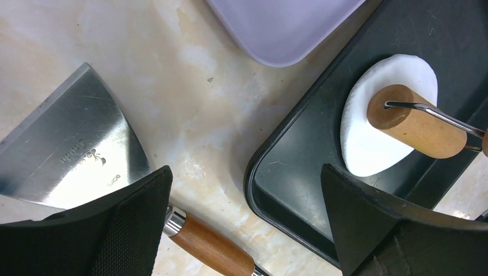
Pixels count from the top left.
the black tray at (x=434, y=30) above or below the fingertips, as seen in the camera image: above
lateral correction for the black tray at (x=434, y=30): right
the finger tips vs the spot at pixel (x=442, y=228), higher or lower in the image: higher
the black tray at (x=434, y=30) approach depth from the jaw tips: 15.4 centimeters
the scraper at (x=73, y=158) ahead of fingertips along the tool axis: 0.5 centimeters
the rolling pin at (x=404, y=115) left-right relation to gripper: right
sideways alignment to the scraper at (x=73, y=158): left: 10.6 centimeters
